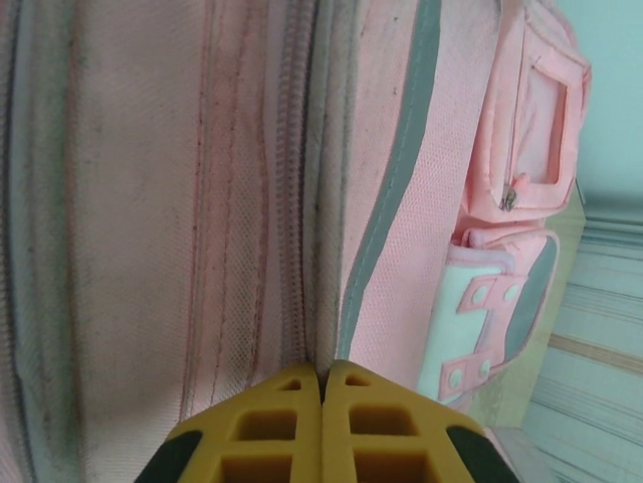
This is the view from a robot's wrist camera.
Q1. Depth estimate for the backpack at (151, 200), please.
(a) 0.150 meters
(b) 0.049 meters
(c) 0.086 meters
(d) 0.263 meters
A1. c

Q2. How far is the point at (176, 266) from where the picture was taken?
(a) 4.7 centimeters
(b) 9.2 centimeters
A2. b

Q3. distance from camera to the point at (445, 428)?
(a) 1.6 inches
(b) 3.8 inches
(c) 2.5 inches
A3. c

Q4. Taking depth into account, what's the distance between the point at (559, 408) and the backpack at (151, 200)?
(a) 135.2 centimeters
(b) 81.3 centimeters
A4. b

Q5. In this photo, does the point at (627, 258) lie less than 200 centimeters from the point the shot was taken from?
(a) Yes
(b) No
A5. a

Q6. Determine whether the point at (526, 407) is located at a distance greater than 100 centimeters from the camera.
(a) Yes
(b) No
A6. b

